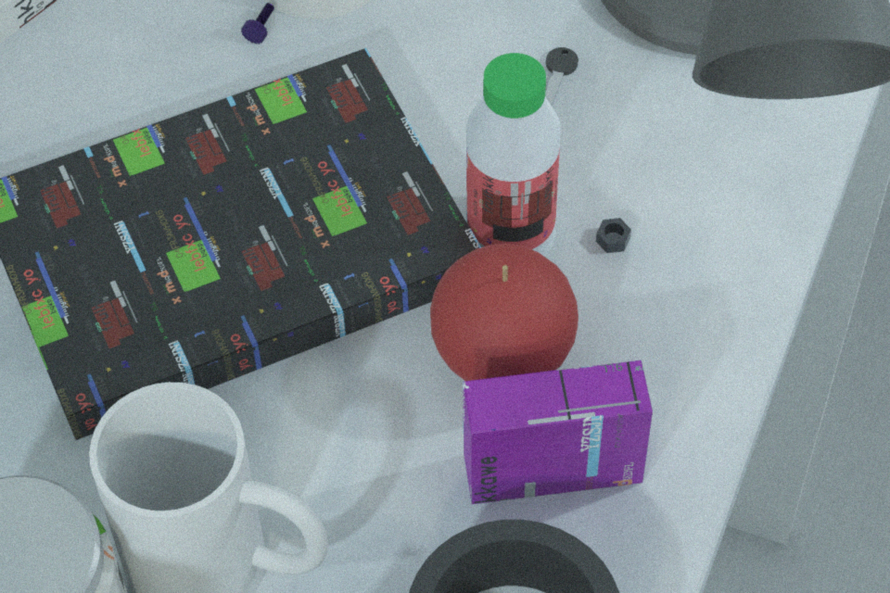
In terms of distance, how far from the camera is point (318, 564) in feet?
3.040

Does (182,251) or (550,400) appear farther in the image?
(182,251)

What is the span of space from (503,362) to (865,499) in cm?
107.5

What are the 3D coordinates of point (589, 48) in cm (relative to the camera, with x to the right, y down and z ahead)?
(8.1, -13.9, 115.0)

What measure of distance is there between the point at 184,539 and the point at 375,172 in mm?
266

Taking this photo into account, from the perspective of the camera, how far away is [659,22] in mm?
1136

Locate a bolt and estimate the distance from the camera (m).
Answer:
(257, 26), 1.144 m

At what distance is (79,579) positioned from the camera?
33.86 inches

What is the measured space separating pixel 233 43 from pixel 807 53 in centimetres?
38.2

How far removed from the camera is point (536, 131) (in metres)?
0.986

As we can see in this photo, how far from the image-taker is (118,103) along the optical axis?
113.3 centimetres

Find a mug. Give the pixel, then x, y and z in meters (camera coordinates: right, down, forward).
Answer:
[180,469], at (-0.124, 0.081, 0.962)

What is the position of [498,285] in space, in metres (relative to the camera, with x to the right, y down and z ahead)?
(0.026, -0.005, 0.980)

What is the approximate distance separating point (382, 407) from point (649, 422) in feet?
0.481

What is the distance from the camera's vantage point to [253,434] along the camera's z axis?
1.015 metres

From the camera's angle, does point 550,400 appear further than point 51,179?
No

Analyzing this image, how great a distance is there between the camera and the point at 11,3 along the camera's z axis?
1.144 meters

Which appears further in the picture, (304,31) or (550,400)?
(304,31)

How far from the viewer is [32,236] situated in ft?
3.461
